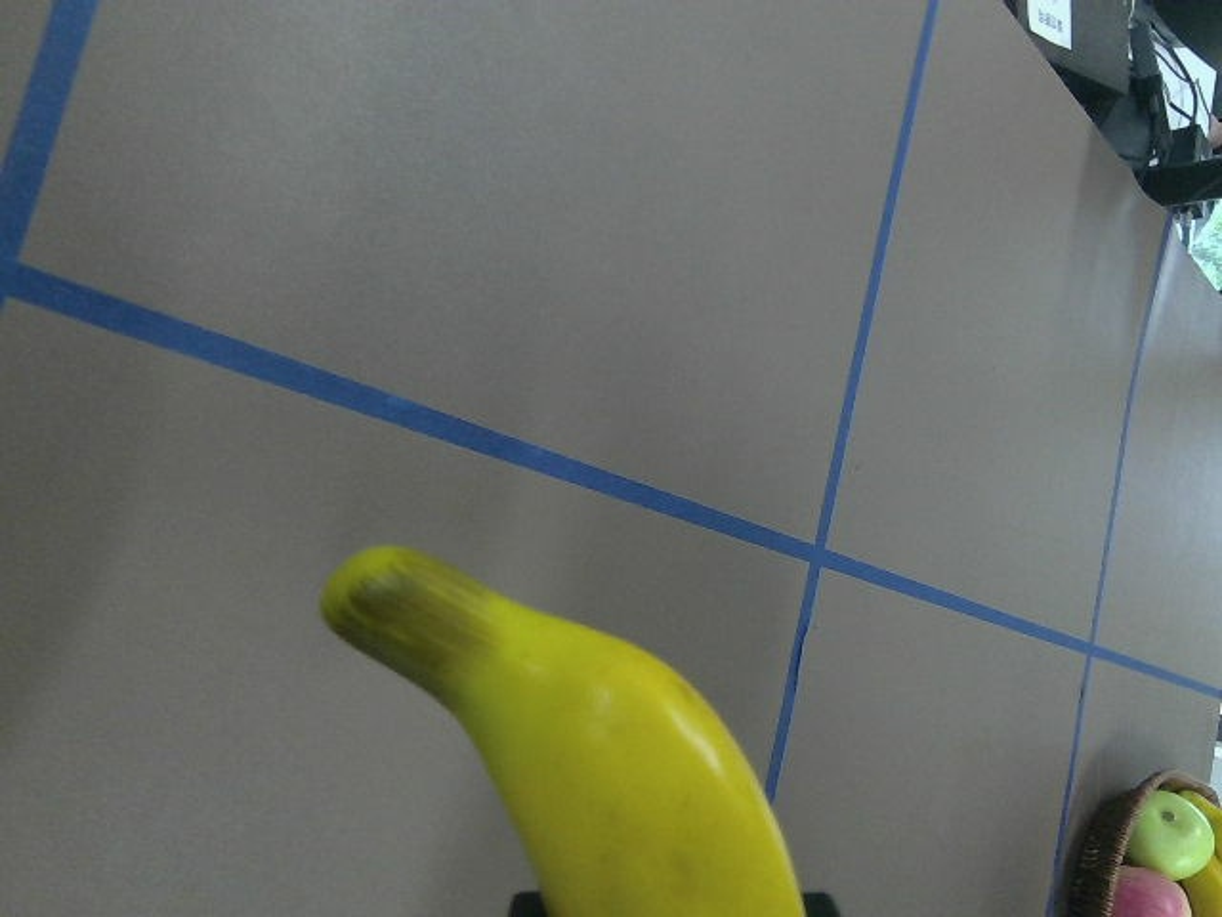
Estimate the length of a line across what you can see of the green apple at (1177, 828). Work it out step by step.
Physical size ≈ 6.1 cm
Edges: (1159, 871), (1189, 801)
Apparent size = √((1189 − 1159)² + (871 − 801)²) = 76 px
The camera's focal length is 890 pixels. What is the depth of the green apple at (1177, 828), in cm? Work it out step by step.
Depth = focal length × physical size / apparent size = 890 × 6.1 / 76 = 71.4 cm
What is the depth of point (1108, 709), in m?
0.676
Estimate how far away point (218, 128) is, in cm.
27.0
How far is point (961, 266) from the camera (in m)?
0.525
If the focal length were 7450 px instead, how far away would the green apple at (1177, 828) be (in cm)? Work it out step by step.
Depth = focal length × physical size / apparent size = 7450 × 6.1 / 76 = 598.0 cm
